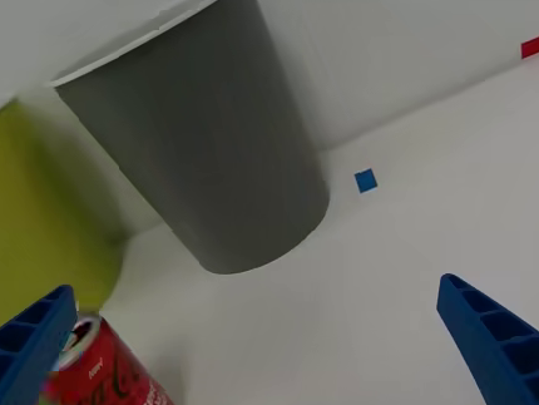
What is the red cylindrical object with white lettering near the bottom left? A soda can
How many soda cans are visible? One
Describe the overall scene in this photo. A tilted view shows a white surface against a white wall, with a gray tapered container, a yellow-green object and a red soda can on the left side. Small blue and red markers can be seen toward the right. Blue gripper fingers poke in from the lower left and lower right edges.
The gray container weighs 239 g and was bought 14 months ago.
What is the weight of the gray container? 239 g
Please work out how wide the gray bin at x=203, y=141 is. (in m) 0.166 metres
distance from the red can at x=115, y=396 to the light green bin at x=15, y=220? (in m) 0.242 metres
